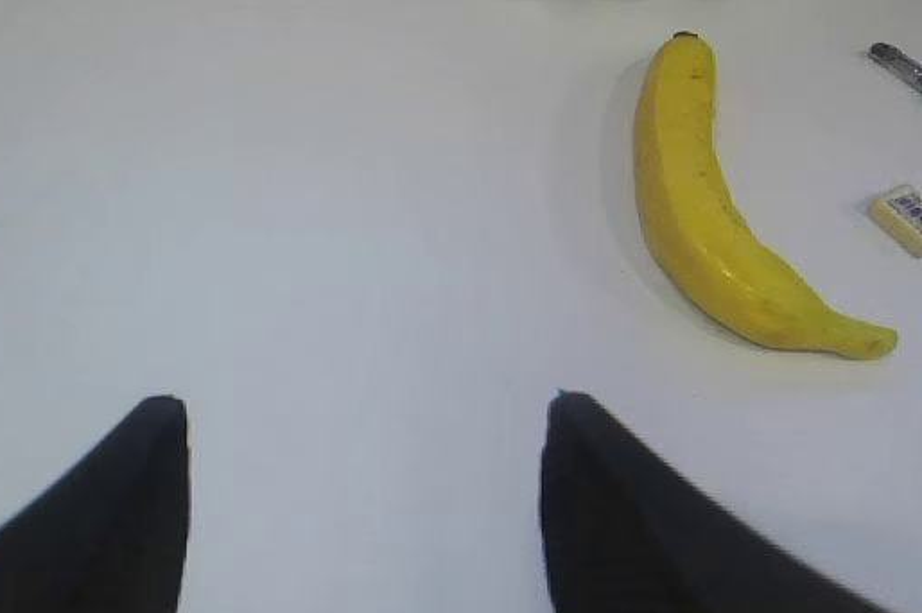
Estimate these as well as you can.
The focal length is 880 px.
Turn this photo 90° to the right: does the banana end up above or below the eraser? above
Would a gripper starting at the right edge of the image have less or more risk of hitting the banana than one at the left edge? more
